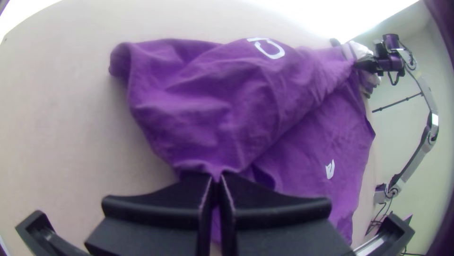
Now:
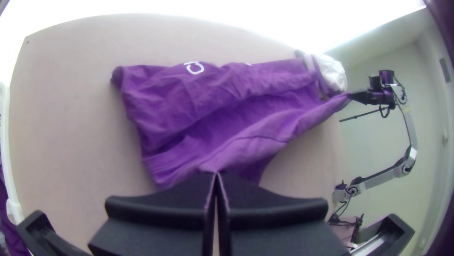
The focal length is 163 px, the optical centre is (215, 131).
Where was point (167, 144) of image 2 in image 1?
hidden
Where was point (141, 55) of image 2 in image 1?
[163, 29]
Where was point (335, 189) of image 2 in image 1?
[375, 191]
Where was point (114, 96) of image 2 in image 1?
[117, 98]
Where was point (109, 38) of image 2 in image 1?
[109, 11]
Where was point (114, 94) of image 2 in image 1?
[118, 95]
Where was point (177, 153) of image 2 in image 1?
hidden
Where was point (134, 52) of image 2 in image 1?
[150, 26]
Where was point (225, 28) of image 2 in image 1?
[265, 7]
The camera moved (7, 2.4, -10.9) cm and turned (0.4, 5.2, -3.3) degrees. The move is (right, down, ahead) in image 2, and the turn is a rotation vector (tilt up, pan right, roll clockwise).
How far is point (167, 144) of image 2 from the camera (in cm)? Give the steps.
Same point in image 1: hidden, so can't triangulate
Depth ~ 23.5 cm
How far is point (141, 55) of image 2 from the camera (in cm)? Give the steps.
Same point in image 1: (163, 29)
Lens distortion: too large to triangulate
Depth ~ 25.2 cm
